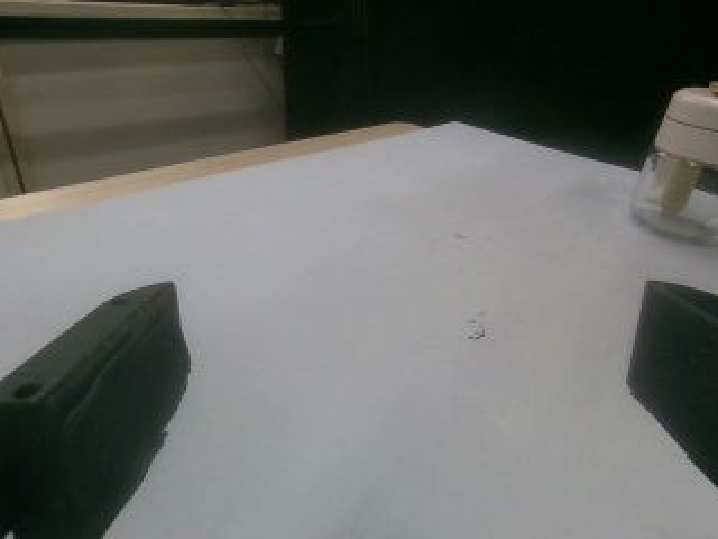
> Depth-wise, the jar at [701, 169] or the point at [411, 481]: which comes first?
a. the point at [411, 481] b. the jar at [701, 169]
a. the point at [411, 481]
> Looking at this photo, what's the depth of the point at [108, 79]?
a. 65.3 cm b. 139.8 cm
b. 139.8 cm
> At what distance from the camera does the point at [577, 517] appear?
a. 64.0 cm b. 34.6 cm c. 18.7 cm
c. 18.7 cm
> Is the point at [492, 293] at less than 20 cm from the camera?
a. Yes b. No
b. No
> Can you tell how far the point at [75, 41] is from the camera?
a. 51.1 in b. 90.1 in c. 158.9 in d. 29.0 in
a. 51.1 in
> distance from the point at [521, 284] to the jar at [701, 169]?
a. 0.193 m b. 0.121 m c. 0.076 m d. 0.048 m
a. 0.193 m
